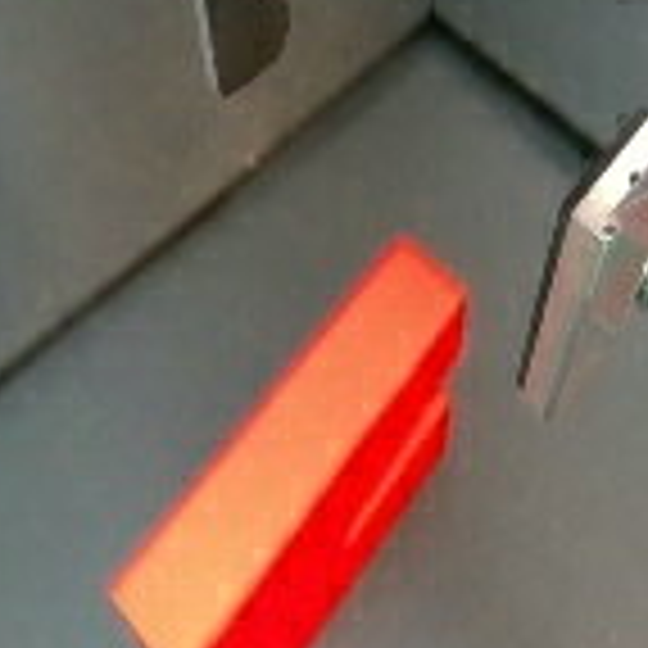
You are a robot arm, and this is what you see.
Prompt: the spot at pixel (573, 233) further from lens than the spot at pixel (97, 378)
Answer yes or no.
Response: No

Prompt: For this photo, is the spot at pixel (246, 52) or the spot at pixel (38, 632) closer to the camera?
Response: spot at pixel (246, 52)

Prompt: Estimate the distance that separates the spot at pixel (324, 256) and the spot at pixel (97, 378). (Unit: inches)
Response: 3.6

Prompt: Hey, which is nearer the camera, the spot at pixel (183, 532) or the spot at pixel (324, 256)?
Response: spot at pixel (183, 532)

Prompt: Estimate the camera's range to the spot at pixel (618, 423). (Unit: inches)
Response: 9.3

